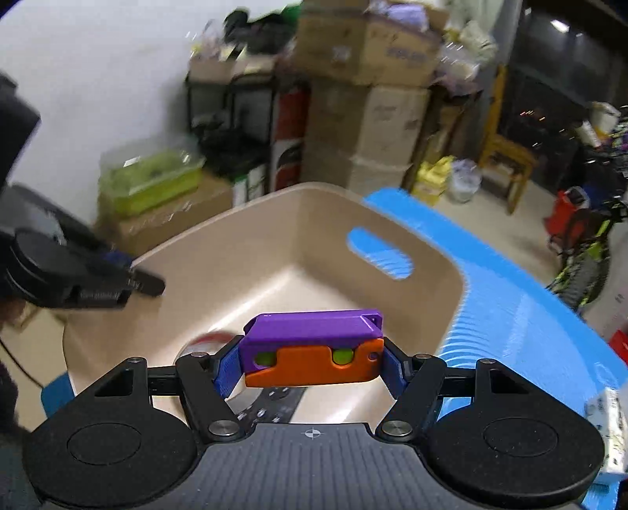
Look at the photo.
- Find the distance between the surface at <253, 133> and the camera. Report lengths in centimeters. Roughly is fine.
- 100 centimetres
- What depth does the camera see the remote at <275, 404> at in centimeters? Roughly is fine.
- 23 centimetres
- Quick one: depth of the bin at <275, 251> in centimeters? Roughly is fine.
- 33 centimetres
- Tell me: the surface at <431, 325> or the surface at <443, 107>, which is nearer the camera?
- The surface at <431, 325>
